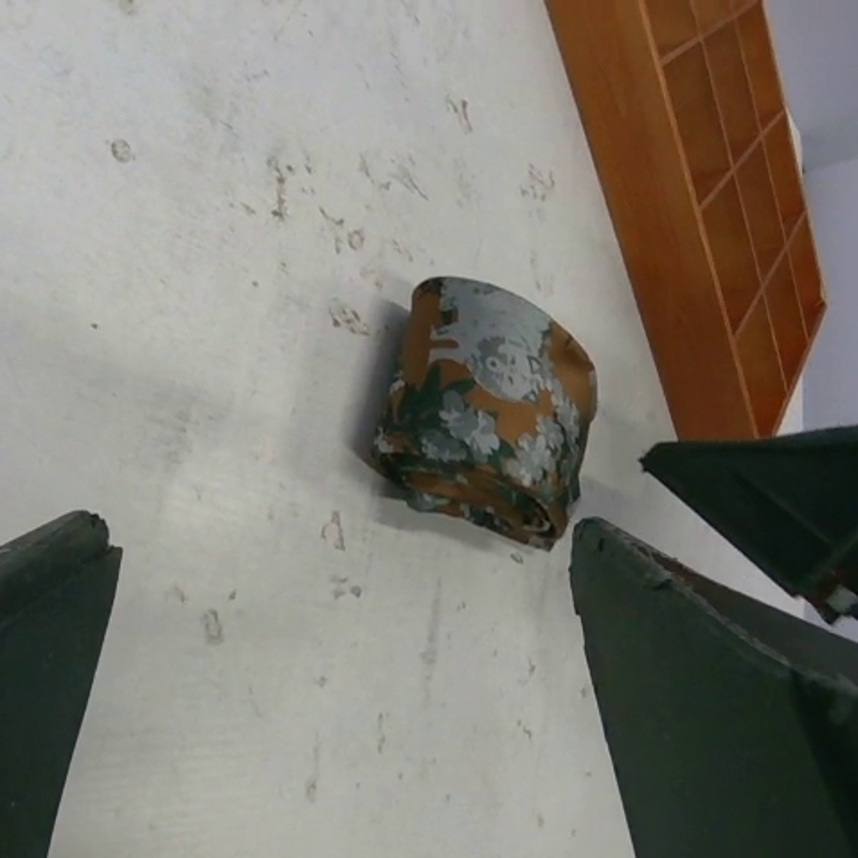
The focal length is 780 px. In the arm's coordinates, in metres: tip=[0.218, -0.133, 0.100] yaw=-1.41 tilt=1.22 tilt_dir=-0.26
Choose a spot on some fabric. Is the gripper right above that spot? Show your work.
Fabric: at (482, 430)
Where the gripper would land: (90, 533)
Gap right in the image ≈ 0.110 m
Gap up in the image ≈ 0.037 m
Image right, in the arm's axes = (cos(yaw), sin(yaw)) = (cos(-1.41), sin(-1.41)) = (0.160, -0.987)
Image up, in the arm's axes = (-sin(yaw), cos(yaw)) = (0.987, 0.160)
Move = gap right × image right + gap up × image up = 0.110 × (0.160, -0.987) + 0.037 × (0.987, 0.160) = (0.054, -0.103) m
New position = tip + move = (0.218, -0.133) + (0.054, -0.103) = (0.272, -0.236) m
Distance to move = √(0.054² + (-0.103)²) = 0.116 m
Lined up (within 0.02 m)? 0.116 ≥ 0.02, so no
